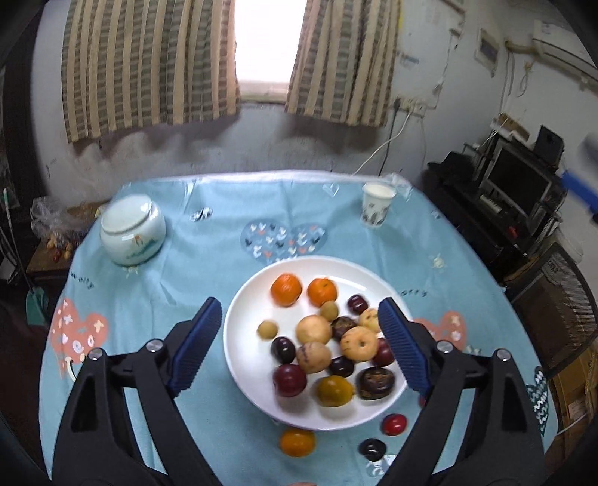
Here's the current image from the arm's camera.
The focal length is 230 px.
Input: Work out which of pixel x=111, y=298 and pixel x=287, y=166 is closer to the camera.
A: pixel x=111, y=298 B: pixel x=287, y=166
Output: A: pixel x=111, y=298
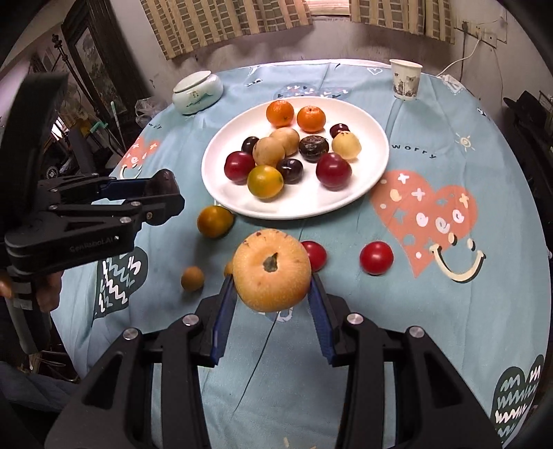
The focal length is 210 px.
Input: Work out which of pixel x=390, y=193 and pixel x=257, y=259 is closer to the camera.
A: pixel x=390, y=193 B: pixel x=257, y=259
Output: B: pixel x=257, y=259
